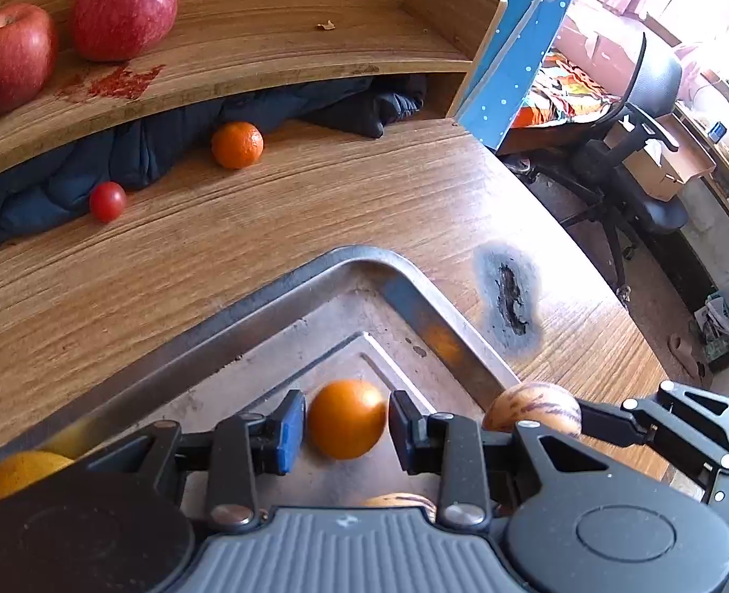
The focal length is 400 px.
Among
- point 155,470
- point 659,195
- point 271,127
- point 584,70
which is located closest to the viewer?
point 155,470

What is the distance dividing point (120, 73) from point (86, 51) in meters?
0.029

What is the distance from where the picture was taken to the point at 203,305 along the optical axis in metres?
0.190

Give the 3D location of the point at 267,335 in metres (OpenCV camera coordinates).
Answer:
(-0.047, 0.019, 0.188)

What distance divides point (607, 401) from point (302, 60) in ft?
0.991

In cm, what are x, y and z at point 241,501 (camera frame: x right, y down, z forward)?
(-2.2, 3.7, 6.3)

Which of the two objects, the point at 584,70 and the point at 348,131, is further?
the point at 584,70

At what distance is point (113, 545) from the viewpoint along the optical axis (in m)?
0.044

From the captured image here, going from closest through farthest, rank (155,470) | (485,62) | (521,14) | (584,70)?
(155,470) < (521,14) < (485,62) < (584,70)

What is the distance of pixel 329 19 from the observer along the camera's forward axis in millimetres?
260

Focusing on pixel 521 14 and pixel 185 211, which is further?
pixel 521 14

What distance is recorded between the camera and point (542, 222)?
30.0cm

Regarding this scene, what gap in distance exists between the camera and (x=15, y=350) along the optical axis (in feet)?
0.470

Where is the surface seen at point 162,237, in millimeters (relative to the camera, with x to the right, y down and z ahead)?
(-114, -34, 202)

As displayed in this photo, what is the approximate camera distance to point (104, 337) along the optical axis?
6.50 inches

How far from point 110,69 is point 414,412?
9.65 inches

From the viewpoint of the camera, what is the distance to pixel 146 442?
0.268ft

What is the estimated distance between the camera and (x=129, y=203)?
0.206 meters

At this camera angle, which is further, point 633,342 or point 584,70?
point 584,70

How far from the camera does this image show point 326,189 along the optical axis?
253mm

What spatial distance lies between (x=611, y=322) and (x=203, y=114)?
327 millimetres

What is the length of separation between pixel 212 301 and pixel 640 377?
30.3 centimetres

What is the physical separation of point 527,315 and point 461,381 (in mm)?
75
